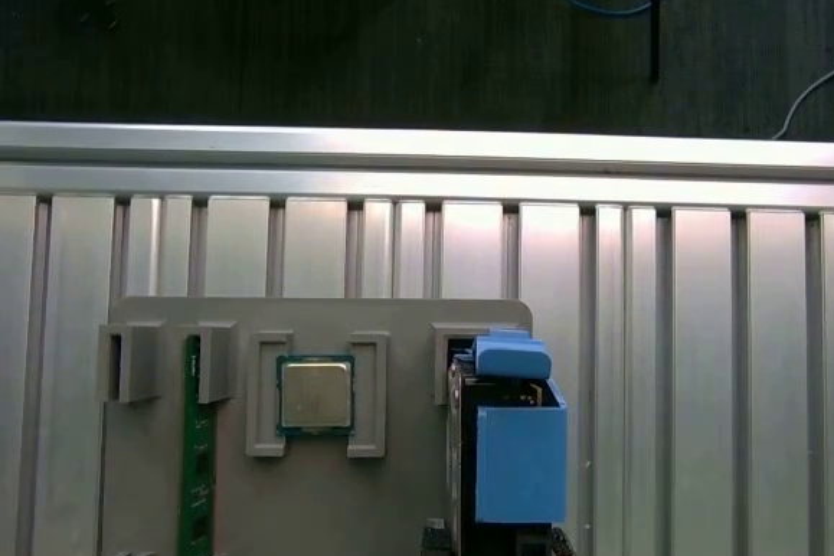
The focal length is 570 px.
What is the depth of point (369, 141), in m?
0.290
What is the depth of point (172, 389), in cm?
27.2
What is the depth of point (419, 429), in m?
0.275
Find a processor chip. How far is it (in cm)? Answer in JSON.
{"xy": [314, 383], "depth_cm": 26.3}
